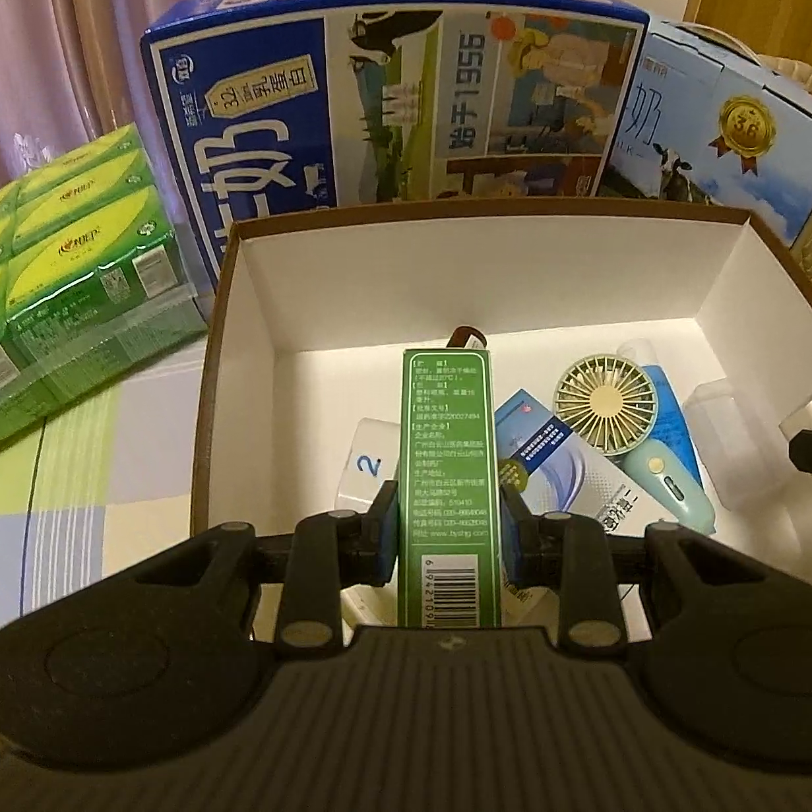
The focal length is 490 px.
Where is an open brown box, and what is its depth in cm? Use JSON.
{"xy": [247, 298], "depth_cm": 25.6}
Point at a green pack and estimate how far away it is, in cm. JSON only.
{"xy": [55, 272], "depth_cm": 23.7}
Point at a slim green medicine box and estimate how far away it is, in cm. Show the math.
Position in the image: (451, 476)
Edge pixels: (399, 485), (498, 485)
Apparent size = 498 - 399 = 99 px
Actual size ≈ 2.9 cm
Depth = focal length * actual size / apparent size = 490 * 2.9 / 99 = 14.4 cm
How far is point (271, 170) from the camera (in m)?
0.25
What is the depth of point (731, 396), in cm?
33.3
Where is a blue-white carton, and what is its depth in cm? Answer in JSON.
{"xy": [563, 469], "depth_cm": 25.1}
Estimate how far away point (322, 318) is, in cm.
30.8
